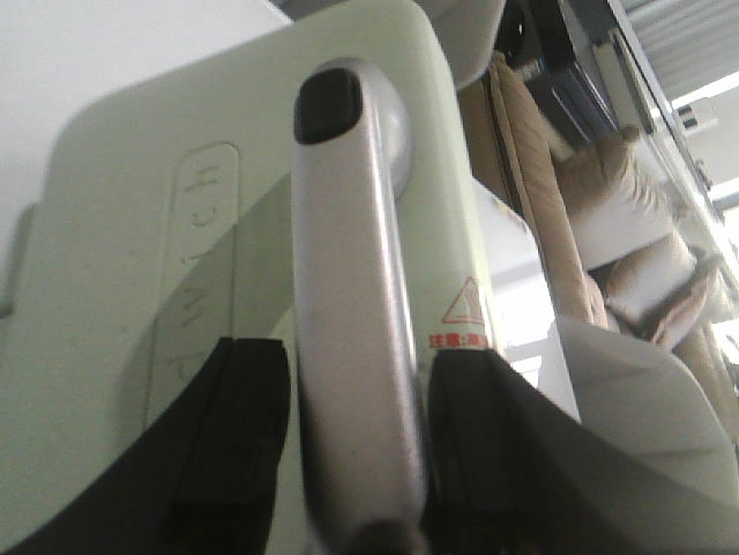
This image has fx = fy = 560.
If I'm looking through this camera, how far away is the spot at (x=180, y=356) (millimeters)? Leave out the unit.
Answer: 156
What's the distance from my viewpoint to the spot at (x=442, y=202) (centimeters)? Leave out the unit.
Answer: 13.7
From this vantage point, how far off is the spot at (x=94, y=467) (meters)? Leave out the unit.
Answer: 0.156
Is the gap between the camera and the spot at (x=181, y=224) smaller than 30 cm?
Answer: Yep
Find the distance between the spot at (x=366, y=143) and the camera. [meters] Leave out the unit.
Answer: 0.108
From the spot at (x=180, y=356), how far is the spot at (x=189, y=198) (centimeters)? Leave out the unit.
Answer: 5.1
